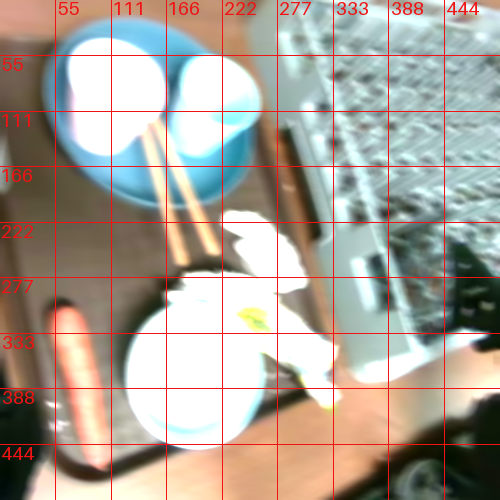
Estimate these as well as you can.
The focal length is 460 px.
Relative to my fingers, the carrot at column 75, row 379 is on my left.
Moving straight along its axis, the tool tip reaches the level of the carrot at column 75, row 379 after 0.210 m.
